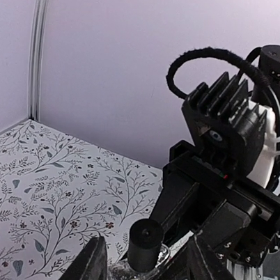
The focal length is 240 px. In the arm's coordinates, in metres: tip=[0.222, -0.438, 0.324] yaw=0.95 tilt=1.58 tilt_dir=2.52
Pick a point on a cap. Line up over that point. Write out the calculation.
Cap: pixel (145, 243)
Where the gripper would land: (146, 248)
Error right in the picture ≈ 0.000 m
Error up in the picture ≈ 0.002 m
Picture right, in the arm's axes = (cos(yaw), sin(yaw)) = (cos(0.95), sin(0.95)) = (0.582, 0.813)
Picture up, in the arm's axes = (-sin(yaw), cos(yaw)) = (-0.813, 0.582)
Move = error right × picture right + error up × picture up = 0.000 × (0.582, 0.813) + 0.002 × (-0.813, 0.582) = (-0.002, 0.001) m
New position = tip + move = (0.222, -0.438) + (-0.002, 0.001) = (0.220, -0.437) m
Length of the move = √((-0.002)² + 0.001²) = 0.002 m
Lined up before the move (within 0.02 m)? 0.002 < 0.02, so yes
